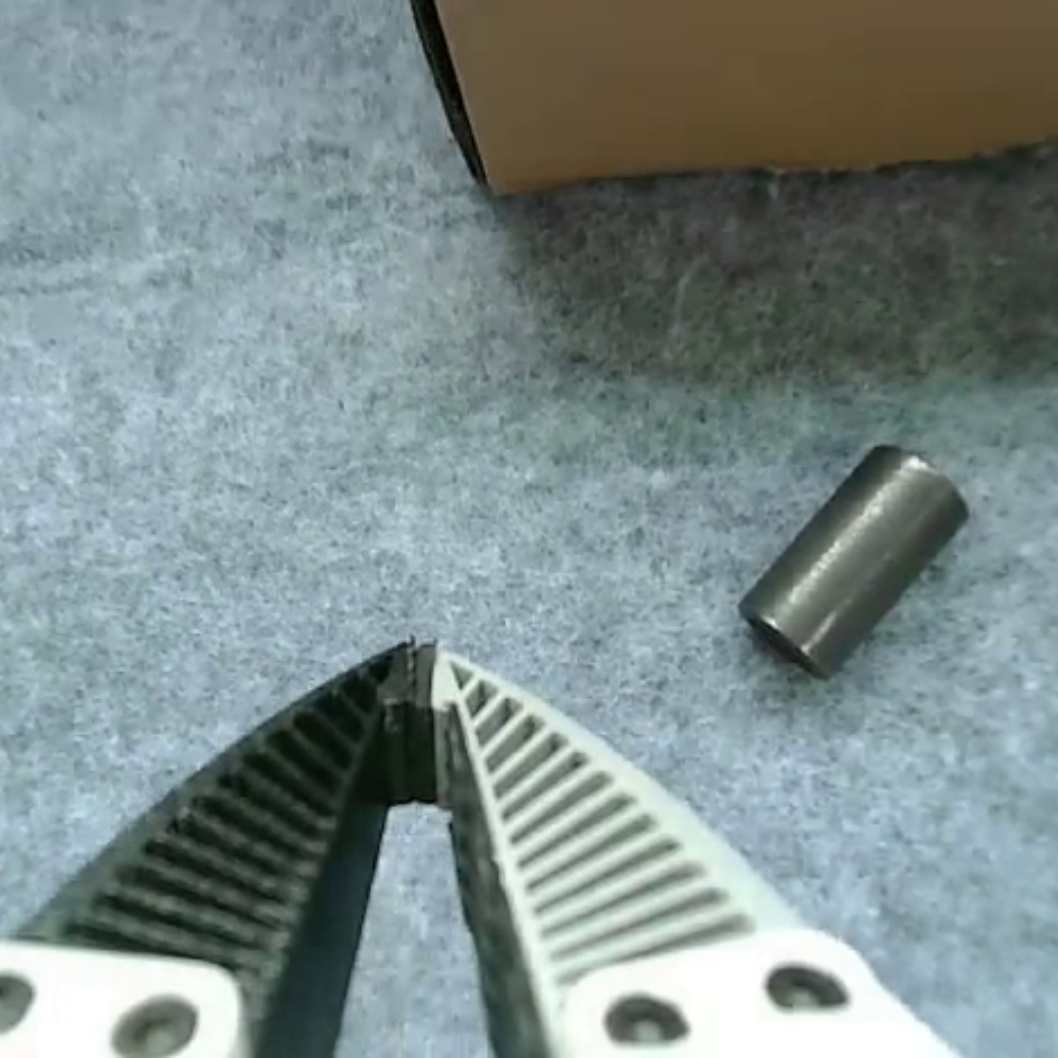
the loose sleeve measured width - 1.6 centimetres.
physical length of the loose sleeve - 3.5 centimetres.
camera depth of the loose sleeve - 15.1 centimetres.
